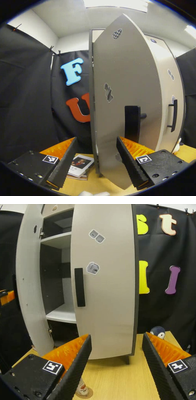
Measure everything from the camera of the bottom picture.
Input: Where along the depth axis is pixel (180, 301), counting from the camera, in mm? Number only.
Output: 911
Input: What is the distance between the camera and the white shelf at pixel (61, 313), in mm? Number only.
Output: 670
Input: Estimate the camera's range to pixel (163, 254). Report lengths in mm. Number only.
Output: 819
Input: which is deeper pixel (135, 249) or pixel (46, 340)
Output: pixel (46, 340)
